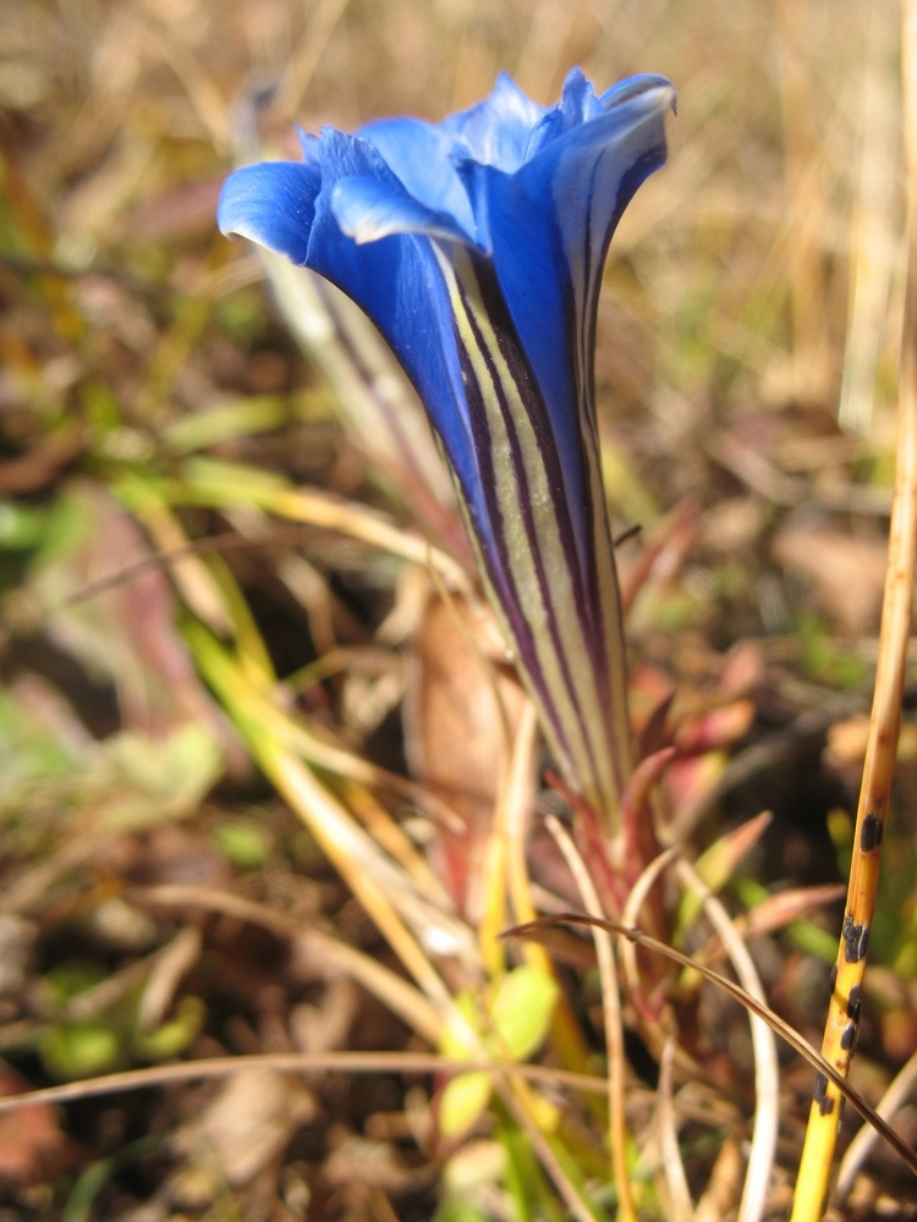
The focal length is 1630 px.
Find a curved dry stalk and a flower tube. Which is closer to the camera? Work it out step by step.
Curved dry stalk: at (313, 945), depth ~ 15.6 cm
Flower tube: at (494, 350), depth ~ 9.5 cm
Comparison: 9.5 < 15.6
Closer to the camera: flower tube
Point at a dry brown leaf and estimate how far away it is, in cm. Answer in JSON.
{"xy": [461, 728], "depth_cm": 15.6}
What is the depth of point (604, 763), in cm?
11.3
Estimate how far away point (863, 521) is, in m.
0.19
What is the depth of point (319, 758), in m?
0.16
